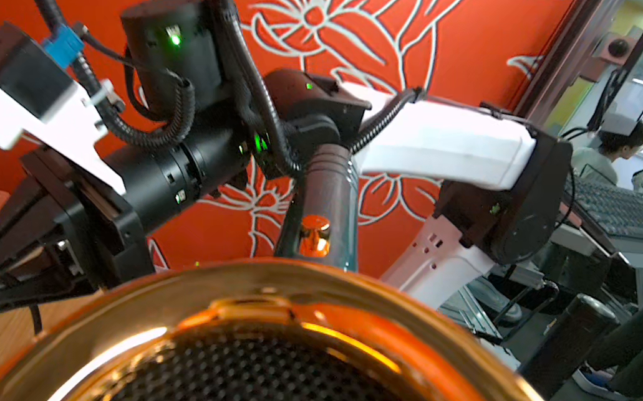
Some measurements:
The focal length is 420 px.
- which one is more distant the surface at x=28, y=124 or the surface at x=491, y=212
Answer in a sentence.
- The surface at x=491, y=212 is deeper.
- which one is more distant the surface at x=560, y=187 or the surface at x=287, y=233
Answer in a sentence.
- The surface at x=560, y=187 is deeper.
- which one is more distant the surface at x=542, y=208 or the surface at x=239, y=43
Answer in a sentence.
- The surface at x=542, y=208 is deeper.
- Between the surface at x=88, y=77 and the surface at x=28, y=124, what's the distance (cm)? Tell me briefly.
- Looks like 3.7 centimeters.
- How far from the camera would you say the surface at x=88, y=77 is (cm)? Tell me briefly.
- Roughly 19.4 centimeters from the viewpoint.
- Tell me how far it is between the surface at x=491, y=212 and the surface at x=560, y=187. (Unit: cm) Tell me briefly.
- Estimated: 6.3 centimeters.
